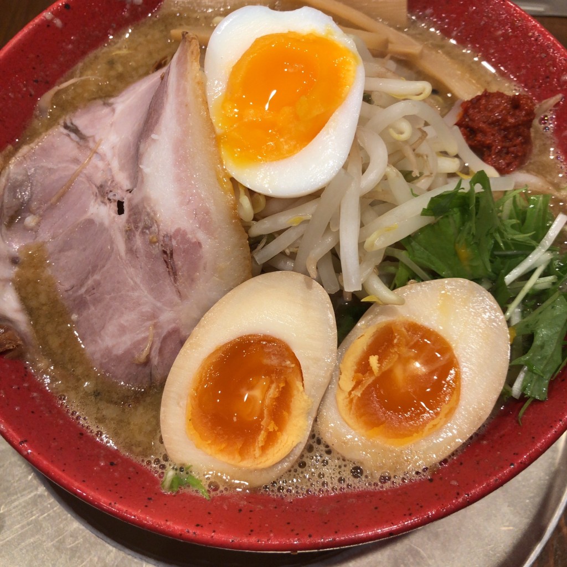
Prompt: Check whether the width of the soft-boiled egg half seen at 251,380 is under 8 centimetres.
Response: Yes.

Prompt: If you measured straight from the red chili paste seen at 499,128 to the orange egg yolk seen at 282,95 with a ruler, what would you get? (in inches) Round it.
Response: Close to 3 inches.

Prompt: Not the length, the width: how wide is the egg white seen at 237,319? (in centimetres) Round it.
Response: The egg white seen at 237,319: about 4 centimetres.

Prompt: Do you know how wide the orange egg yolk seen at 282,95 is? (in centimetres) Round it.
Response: 3 centimetres wide.

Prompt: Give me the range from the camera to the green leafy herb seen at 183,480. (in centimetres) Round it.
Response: About 16 centimetres.

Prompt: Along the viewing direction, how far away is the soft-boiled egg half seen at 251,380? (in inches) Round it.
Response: Approximately 6 inches.

